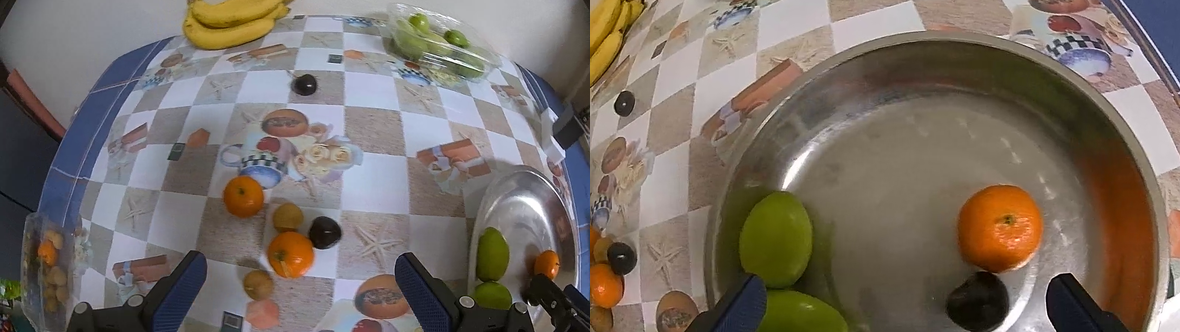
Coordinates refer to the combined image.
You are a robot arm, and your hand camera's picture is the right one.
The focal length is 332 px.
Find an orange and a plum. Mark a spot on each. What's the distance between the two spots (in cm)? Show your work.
Orange: pixel (1000, 229), depth ≈ 13.2 cm
Plum: pixel (977, 301), depth ≈ 13.3 cm
Offset in the image plane ≈ 3.3 cm
Depth offset = 13.3 - 13.2 = 0.1 cm
Straight-line distance = √(offset in the image plane² + depth offset²) = √(3.3² + 0.1²) = 3.3 cm
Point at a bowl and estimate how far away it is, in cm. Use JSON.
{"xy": [1111, 112], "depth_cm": 14.1}
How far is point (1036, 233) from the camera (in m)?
0.134
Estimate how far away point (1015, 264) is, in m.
0.136
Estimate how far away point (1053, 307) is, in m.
0.096
